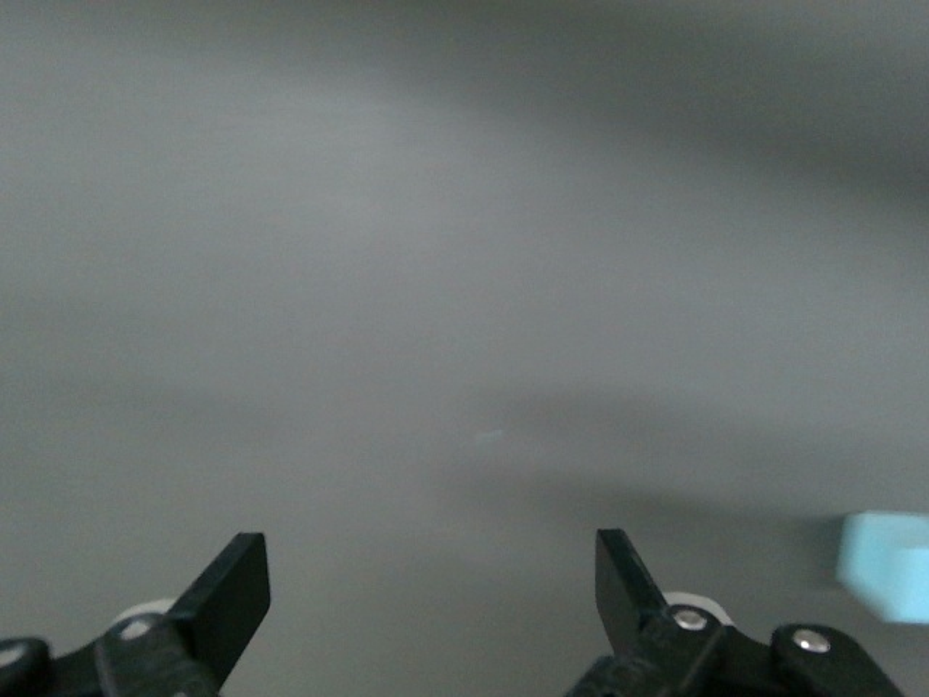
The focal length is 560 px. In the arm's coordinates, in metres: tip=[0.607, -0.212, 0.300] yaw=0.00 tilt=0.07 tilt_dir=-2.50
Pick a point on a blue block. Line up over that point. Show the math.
Blue block: pixel (886, 545)
Going straight down, the gripper lands at: (477, 383)
Offset right in the picture ≈ 0.323 m
Offset up in the picture ≈ -0.130 m
Picture right, in the arm's axes = (cos(yaw), sin(yaw)) = (cos(0.00), sin(0.00)) = (1.000, 0.000)
Picture up, in the arm's axes = (-sin(yaw), cos(yaw)) = (0.000, 1.000)
Move = offset right · picture right + offset up · picture up = 0.323 · (1.000, 0.000) + (-0.130) · (0.000, 1.000) = (0.323, -0.130) m
New position = tip + move = (0.607, -0.212) + (0.323, -0.130) = (0.930, -0.342) m
Length of the move = √(0.323² + (-0.130)²) = 0.348 m
Lined up before moving (within 0.02 m)? 0.348 ≥ 0.02, so no
